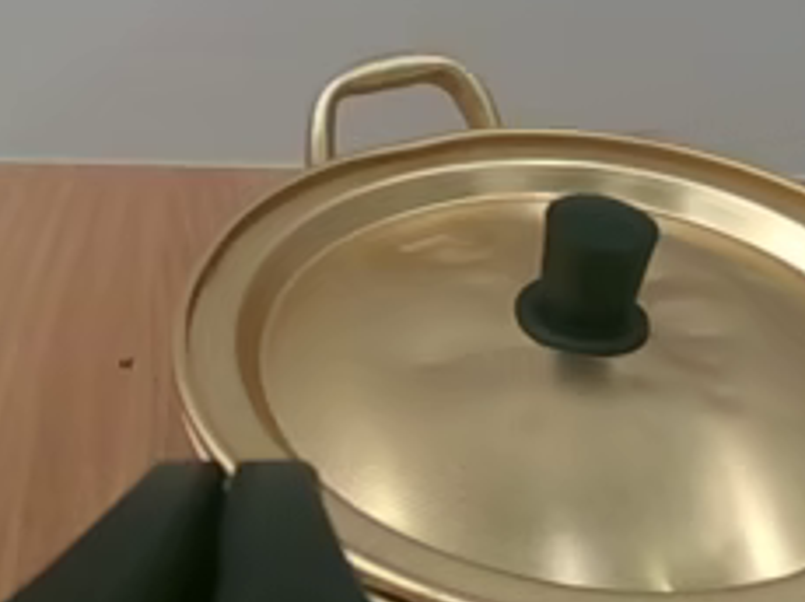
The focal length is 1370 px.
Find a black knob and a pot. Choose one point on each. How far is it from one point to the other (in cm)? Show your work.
Black knob: at (582, 306), depth: about 27.0 cm
Pot: at (659, 439), depth: about 25.3 cm
Offset in the image plane: about 2.6 cm
Depth offset = 27.0 - 25.3 = 1.7 cm
Total distance = sqrt(offset in the image plane^2 + depth offset^2) = sqrt(2.6^2 + 1.7^2) = 3.1 cm
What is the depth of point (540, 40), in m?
0.472
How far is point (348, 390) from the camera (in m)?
0.269
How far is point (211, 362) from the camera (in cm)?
27.3
